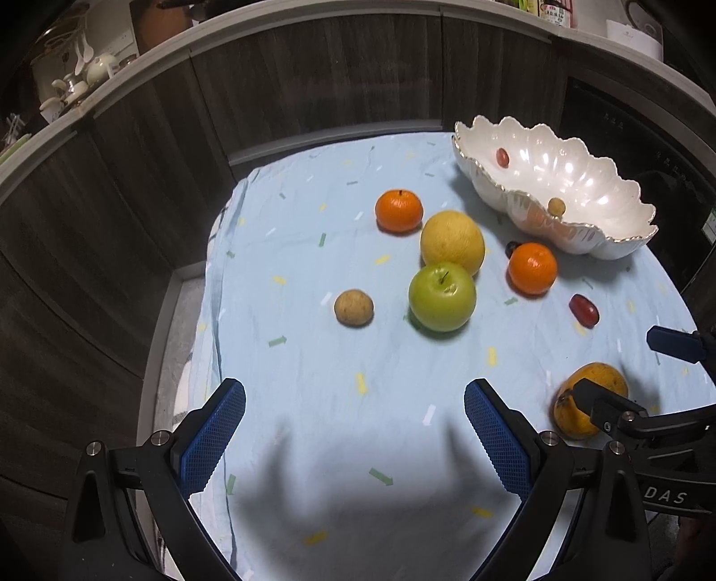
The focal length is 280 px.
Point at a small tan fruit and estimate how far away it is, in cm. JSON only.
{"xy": [354, 305], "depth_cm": 19.5}
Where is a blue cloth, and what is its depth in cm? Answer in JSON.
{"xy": [349, 412], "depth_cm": 16.8}
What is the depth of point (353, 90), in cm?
51.9
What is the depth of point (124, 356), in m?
0.56
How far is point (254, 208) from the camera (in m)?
0.31
